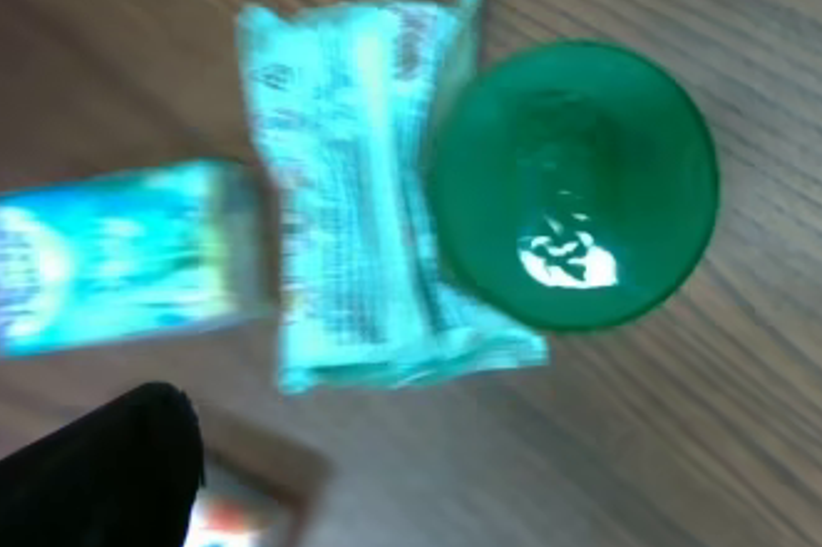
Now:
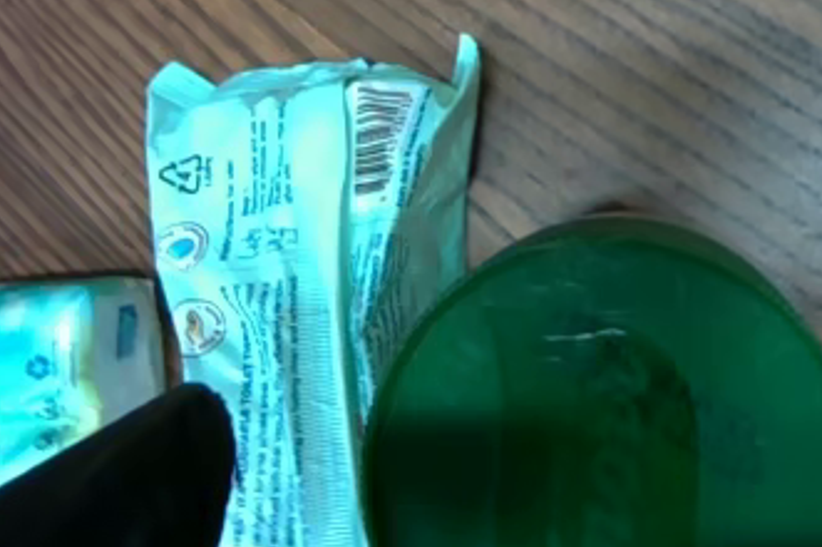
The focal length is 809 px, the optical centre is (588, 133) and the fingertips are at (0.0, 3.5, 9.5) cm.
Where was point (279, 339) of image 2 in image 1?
[350, 175]
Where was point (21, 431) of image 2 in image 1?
[167, 259]
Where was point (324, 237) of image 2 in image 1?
[377, 107]
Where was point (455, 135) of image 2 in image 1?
[465, 42]
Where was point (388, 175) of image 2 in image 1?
[419, 64]
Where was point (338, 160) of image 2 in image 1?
[384, 57]
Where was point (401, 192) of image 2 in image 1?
[430, 74]
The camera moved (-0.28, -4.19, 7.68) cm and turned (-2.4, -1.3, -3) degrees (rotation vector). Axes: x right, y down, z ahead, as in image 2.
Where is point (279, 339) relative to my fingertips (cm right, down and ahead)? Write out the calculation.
Same point in image 1: (350, 175)
Lens distortion: small
With the camera's turn undone = (350, 175) rotated by (2.4, 1.3, 3) degrees = (369, 129)
Disparity in y = 129 - 339 = -210 px
Pixels from centre = 129 - 133 = -4 px
Depth = (focal length * move down - pixels from centre * move ahead) / disparity = (809 * (-4.19) - (-4) * 7.68) / (-210) = (-3389.71 - (-30.72)) / (-210) = -3358.99 / (-210) = 16.0 cm
Right of the camera = (x - centre x) * depth / focal length = (279 - 588) * 16.0 / 809 = -6.1 cm
Down from the camera = (y - centre y) * depth / focal length = (339 - 133) * 16.0 / 809 = 4.1 cm
Offset = (right, down, depth) - fingertips = (-6.1, 4.1, 16.0) - (0.0, 3.5, 9.5) = (-6.1, 0.6, 6.5) cm
Between the fingers? no
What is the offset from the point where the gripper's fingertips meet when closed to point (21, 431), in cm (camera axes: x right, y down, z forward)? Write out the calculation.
Same point in image 1: (167, 259)
Lens distortion: small
With the camera's turn undone = (167, 259) rotated by (2.4, 1.3, 3) degrees = (187, 202)
Disparity in y = 202 - 431 = -229 px
Pixels from centre = 202 - 133 = 69 px
Depth = (focal length * move down - pixels from centre * move ahead) / disparity = (809 * (-4.19) - 69 * 7.68) / (-229) = (-3389.71 - 529.92) / (-229) = -3919.63 / (-229) = 17.1 cm
Right of the camera: about -12.2 cm
Down from the camera: about 6.4 cm
Offset = (right, down, depth) - fingertips = (-12.2, 6.4, 17.1) - (0.0, 3.5, 9.5) = (-12.2, 2.9, 7.6) cm
Between the fingers? no
